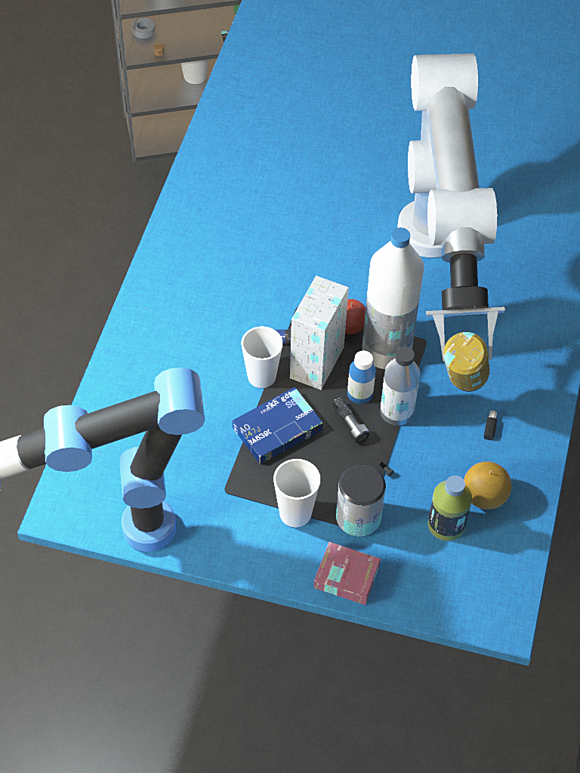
* **the plug located at (x=490, y=426) distance to camera:** 2.4 m
* **greater camera distance (the surface at (x=177, y=713), the bolt located at (x=351, y=421)):** the surface at (x=177, y=713)
* **d(the box located at (x=318, y=332), the plug located at (x=490, y=426)):** 0.3 m
* **true distance the surface at (x=152, y=682) to the bolt located at (x=351, y=421):** 1.0 m
* **range to the cup located at (x=261, y=355):** 2.5 m
* **the surface at (x=152, y=682) distance from viewpoint:** 3.1 m
* **the surface at (x=291, y=478) to the cup located at (x=261, y=355) straight line:** 0.3 m
* **the box located at (x=318, y=332) depth value:** 2.4 m
